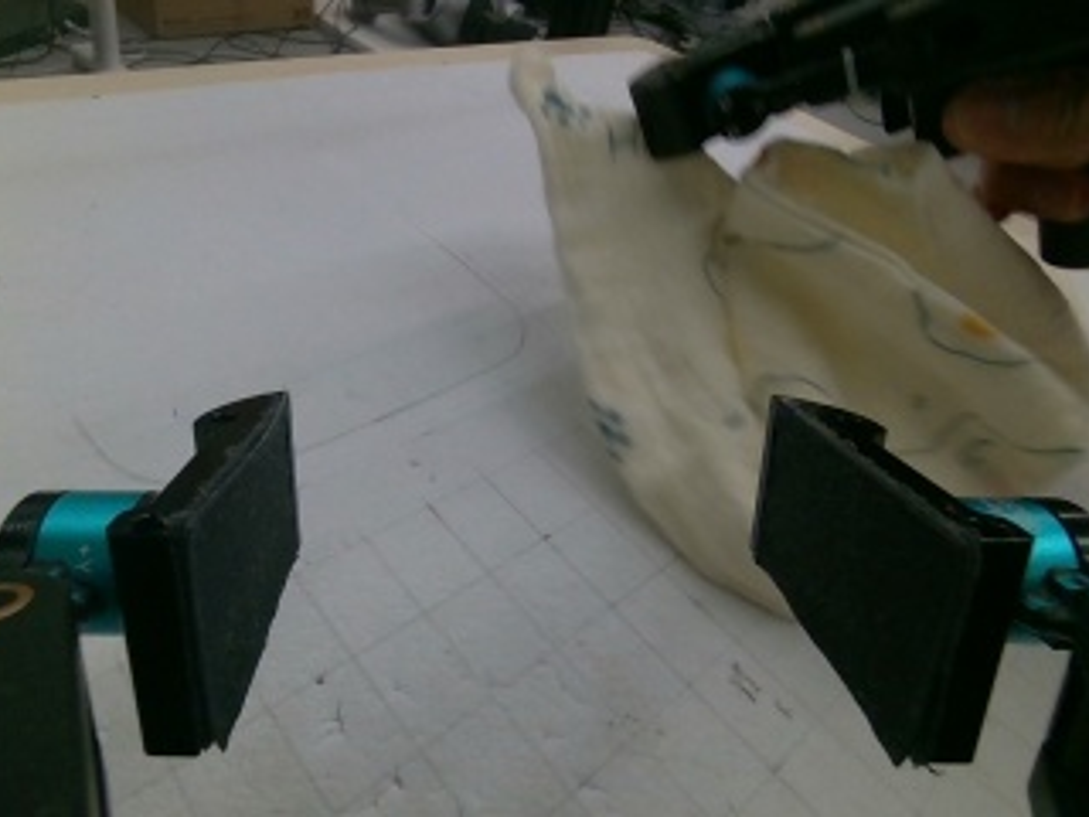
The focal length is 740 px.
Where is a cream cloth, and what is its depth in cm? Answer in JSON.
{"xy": [825, 280], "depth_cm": 19.8}
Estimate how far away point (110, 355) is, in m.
0.21
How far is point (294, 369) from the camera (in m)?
0.22
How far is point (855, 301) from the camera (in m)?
0.20
